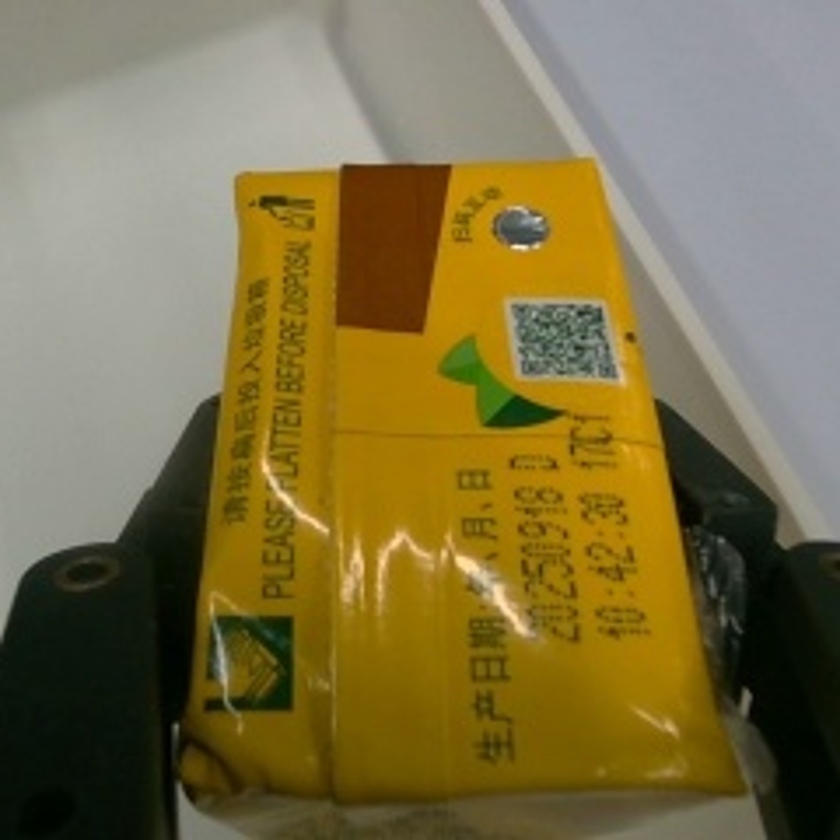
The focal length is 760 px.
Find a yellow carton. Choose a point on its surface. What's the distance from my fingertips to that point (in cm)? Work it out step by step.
Where the fingertips would meet: pixel (443, 463), depth ≈ 11.2 cm
Yellow carton: pixel (449, 656), depth ≈ 6.7 cm
Forward = object depth − fingertip depth = 6.7 − 11.2 = -4.5 cm
Right of the fingertips ≈ -0.3 cm
Down from the fingertips ≈ 1.4 cm
Total distance = √(forward² + right² + down²) = √((-4.5)² + (-0.3)² + 1.4²) = 4.7 cm
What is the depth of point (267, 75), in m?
0.27
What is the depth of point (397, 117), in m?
0.26
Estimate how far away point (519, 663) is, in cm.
6.6
